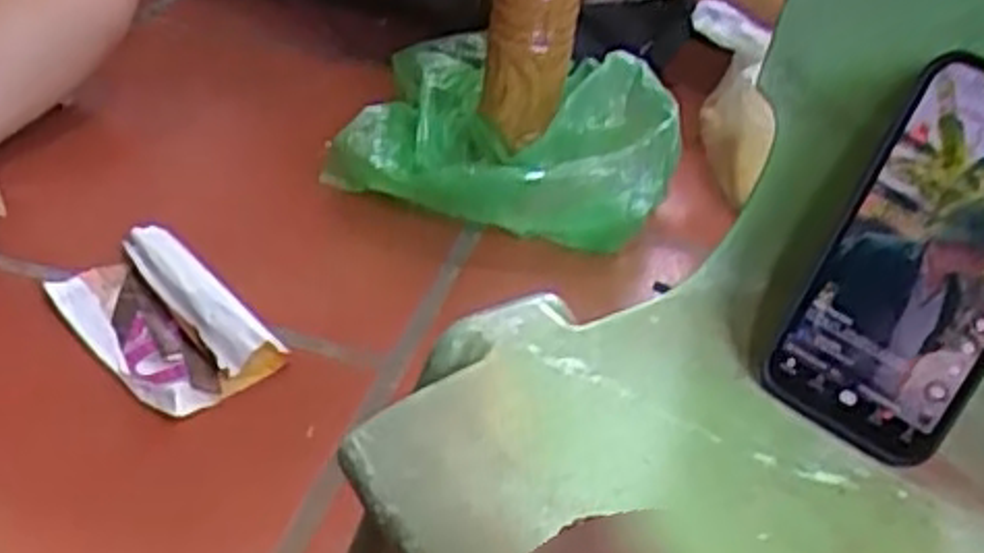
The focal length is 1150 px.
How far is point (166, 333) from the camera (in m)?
0.89
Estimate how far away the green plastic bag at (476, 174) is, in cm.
111.5
